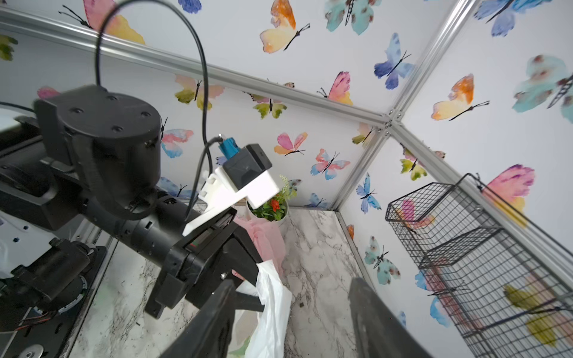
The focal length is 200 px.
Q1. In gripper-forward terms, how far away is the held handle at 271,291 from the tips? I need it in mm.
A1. About 46 mm along the axis.

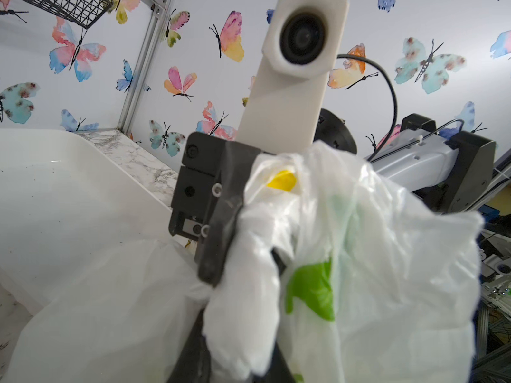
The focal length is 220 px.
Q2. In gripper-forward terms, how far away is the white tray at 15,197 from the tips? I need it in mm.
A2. About 254 mm along the axis.

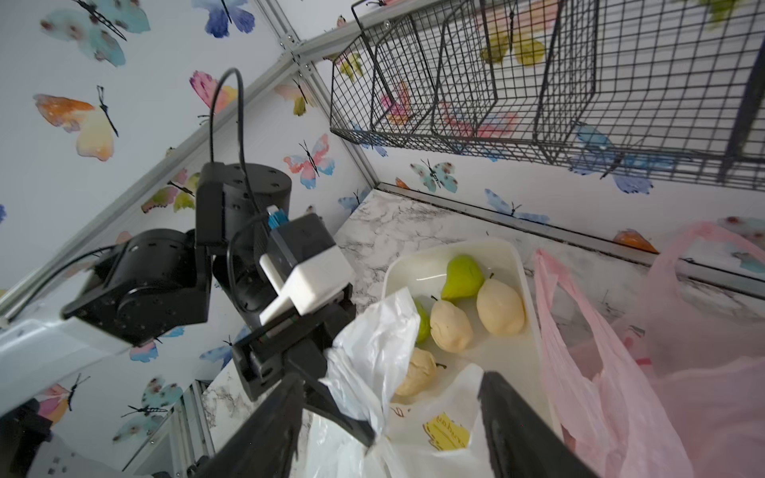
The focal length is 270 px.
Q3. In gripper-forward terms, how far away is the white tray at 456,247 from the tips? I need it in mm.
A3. About 378 mm along the axis.

